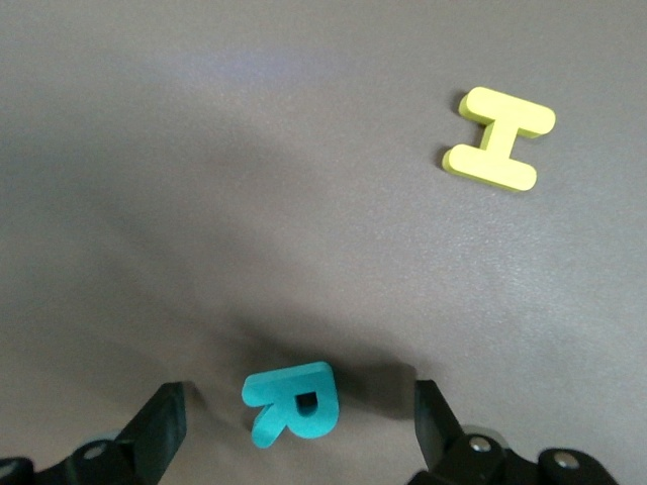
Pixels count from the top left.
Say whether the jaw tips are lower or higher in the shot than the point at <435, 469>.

Higher.

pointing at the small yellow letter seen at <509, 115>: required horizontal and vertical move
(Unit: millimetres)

74 mm right and 107 mm up.

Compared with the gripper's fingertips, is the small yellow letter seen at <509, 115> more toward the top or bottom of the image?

Top.

